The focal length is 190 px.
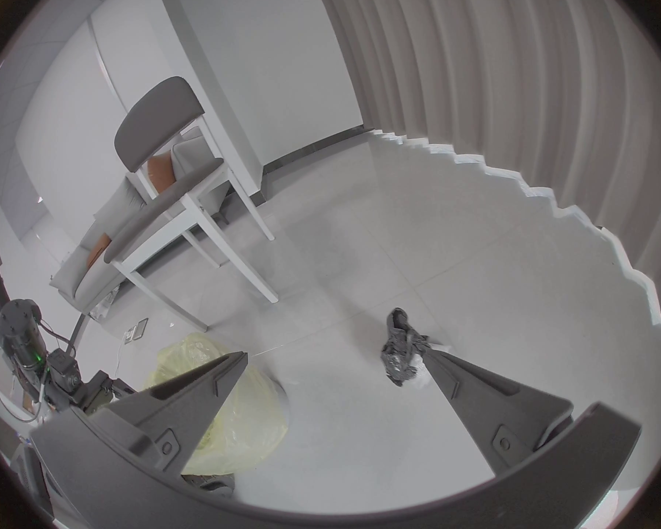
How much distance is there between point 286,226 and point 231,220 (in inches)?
23.31

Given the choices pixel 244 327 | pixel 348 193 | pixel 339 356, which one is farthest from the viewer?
pixel 348 193

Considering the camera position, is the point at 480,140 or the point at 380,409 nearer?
the point at 380,409

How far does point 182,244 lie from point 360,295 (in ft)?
5.103

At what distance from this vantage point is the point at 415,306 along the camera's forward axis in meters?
0.443

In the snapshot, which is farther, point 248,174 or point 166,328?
point 248,174

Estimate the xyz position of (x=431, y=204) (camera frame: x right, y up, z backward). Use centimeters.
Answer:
(38.3, 22.7, -64.9)

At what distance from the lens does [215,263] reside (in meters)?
0.876

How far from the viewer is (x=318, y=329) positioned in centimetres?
49.9

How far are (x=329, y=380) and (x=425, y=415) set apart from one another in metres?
0.221

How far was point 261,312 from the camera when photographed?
0.606 m

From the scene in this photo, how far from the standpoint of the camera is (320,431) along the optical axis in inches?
13.18

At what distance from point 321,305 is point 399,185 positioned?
641mm

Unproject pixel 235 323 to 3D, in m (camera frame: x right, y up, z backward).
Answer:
(-0.333, -0.208, -0.612)

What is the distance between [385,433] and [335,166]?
136.2 cm

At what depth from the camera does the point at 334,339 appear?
466 mm

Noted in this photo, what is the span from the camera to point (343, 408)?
1.163 ft

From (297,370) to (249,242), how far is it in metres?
0.700

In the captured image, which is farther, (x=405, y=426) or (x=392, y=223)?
(x=392, y=223)

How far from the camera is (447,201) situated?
24.72 inches

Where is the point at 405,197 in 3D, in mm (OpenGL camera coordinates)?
(309, 276, -729)

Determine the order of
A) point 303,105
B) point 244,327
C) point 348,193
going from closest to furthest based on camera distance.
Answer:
1. point 244,327
2. point 348,193
3. point 303,105

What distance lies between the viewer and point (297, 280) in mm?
643
